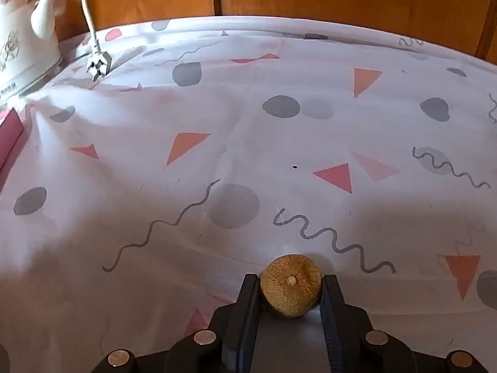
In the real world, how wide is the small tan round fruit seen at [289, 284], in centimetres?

It measures about 2.4 centimetres.

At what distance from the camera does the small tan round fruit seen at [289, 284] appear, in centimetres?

I'd estimate 10.9 centimetres.

